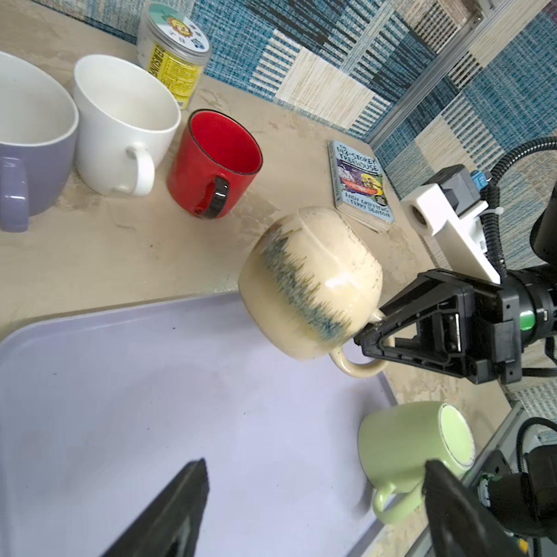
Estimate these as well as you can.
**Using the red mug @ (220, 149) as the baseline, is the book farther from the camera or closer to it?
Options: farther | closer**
farther

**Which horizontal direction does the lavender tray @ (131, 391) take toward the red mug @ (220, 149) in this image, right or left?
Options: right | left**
right

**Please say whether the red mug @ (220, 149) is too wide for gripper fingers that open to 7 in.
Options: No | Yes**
No

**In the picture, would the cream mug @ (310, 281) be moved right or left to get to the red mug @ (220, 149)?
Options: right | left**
left

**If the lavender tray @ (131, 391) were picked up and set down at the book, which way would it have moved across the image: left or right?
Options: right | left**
right

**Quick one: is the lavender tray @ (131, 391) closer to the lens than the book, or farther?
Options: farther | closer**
closer

